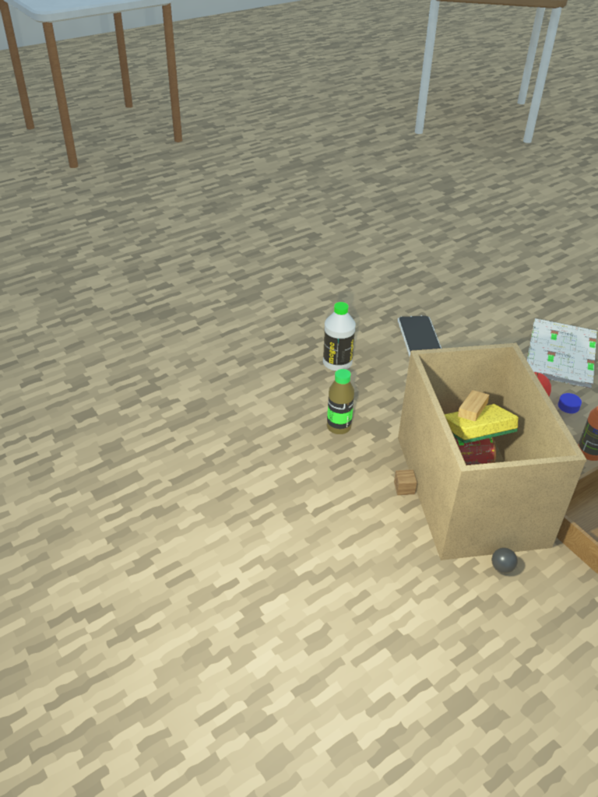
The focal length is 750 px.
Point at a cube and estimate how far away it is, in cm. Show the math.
Position in the image: (405, 482)
Endpoints: (404, 470), (406, 494)
Size in the image = √((406 - 404)² + (494 - 470)²) = 24 px
Physical size ≈ 4.4 cm
Distance = focal length · physical size / size in the image = 750 · 4.4 / 24 = 137.5 cm
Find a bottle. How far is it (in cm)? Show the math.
Position in the image: (339, 338)
Endpoints: (324, 335), (353, 337)
Size in the image = √((353 - 324)² + (337 - 335)²) = 29 px
Physical size ≈ 6.3 cm
Distance = focal length · physical size / size in the image = 750 · 6.3 / 29 = 162.9 cm
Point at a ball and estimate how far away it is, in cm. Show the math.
Position in the image: (504, 560)
Endpoints: (491, 560), (517, 560)
Size in the image = 517 - 491 = 26 px
Physical size ≈ 4.1 cm
Distance = focal length · physical size / size in the image = 750 · 4.1 / 26 = 118.3 cm
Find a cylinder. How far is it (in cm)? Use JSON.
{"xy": [569, 403], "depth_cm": 156.1}
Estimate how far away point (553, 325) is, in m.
1.784
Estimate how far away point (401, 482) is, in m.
1.369
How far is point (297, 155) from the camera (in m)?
2.519
